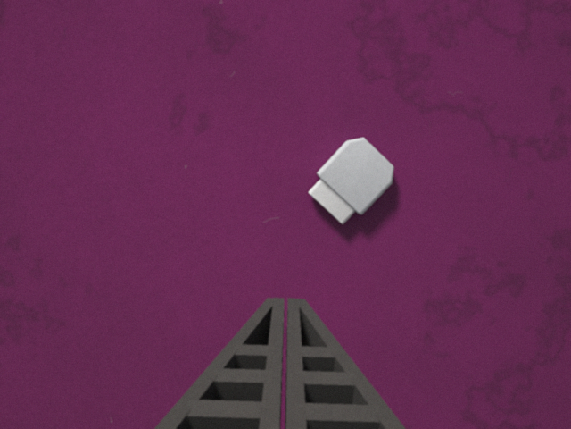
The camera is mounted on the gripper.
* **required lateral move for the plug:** Right.
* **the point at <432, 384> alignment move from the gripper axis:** Right: 8 cm; down: 8 cm.
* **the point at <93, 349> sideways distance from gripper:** Left: 10 cm.
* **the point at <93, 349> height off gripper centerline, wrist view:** Down: 6 cm.
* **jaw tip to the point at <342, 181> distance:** 8 cm.
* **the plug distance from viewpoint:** 15 cm.
